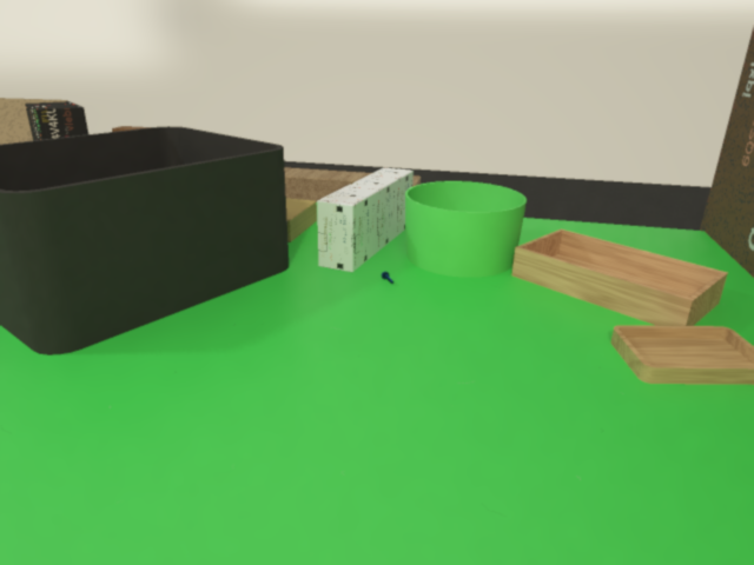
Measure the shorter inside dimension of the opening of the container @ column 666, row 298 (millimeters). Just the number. 70
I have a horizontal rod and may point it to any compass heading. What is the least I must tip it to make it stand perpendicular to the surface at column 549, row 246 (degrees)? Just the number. 0
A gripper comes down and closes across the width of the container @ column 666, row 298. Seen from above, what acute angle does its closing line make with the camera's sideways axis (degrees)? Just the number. 44
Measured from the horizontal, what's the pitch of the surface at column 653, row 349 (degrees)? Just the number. 0
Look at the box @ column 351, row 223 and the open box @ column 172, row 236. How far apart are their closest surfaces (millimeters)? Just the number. 26
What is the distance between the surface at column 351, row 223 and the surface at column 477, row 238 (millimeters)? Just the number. 106
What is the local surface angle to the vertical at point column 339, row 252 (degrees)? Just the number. 0
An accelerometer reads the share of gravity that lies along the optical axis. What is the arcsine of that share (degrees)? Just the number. 24
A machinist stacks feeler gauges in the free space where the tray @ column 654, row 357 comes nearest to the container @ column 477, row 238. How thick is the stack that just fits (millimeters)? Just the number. 127
